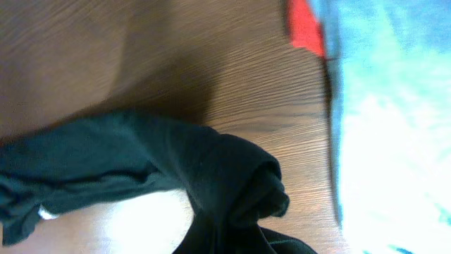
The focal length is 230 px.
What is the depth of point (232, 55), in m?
0.21
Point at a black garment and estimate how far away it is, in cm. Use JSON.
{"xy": [122, 154], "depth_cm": 27.5}
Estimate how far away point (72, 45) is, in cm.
24.7
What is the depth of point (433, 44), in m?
0.16
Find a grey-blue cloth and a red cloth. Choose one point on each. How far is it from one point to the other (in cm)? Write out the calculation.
Grey-blue cloth: at (387, 36), depth ~ 16.1 cm
Red cloth: at (306, 35), depth ~ 17.8 cm
Difference in the image plane ~ 5.3 cm
Depth difference = 17.8 - 16.1 = 1.7 cm
Straight-line distance = sqrt(difference in the image plane**2 + depth difference**2) = sqrt(5.3**2 + 1.7**2) = 5.6 cm
